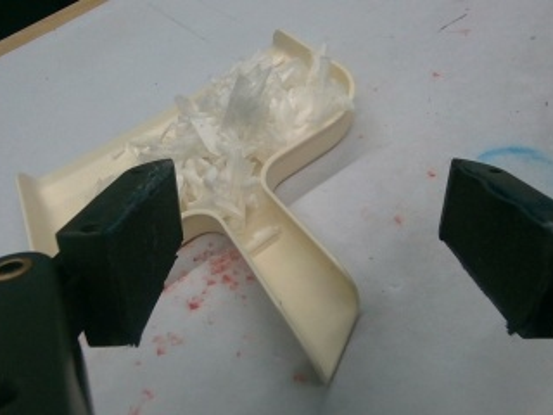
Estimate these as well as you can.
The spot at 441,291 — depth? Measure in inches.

5.4

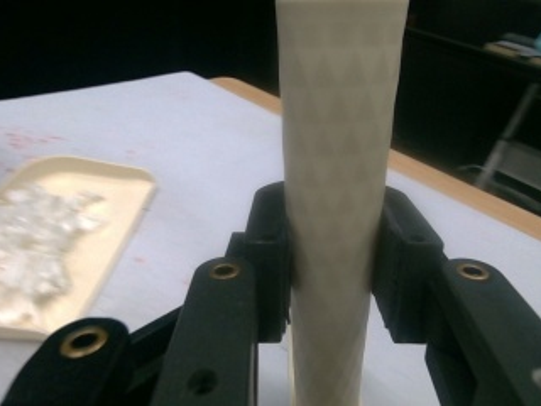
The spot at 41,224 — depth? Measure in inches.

11.3

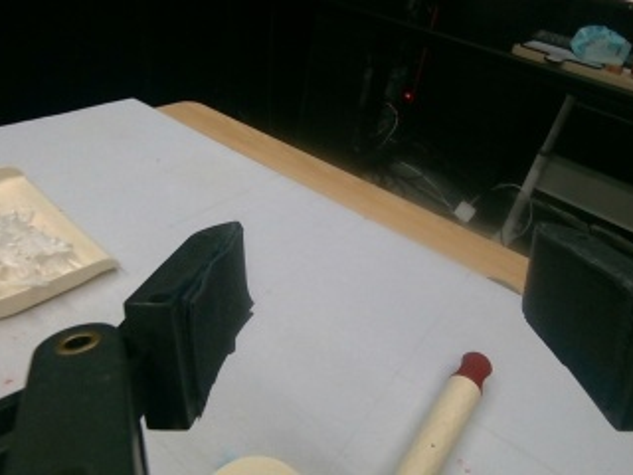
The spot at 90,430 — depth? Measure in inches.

2.0

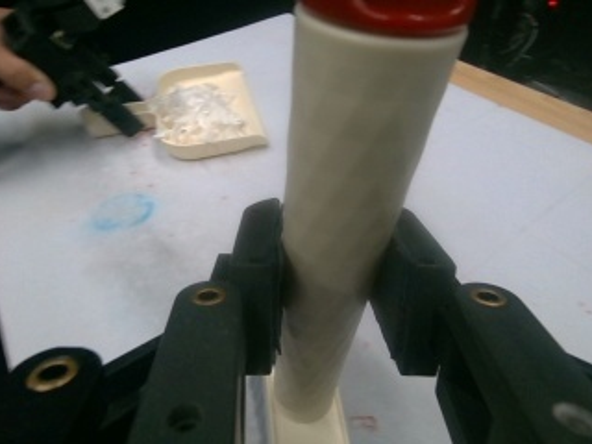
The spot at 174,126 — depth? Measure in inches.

15.5

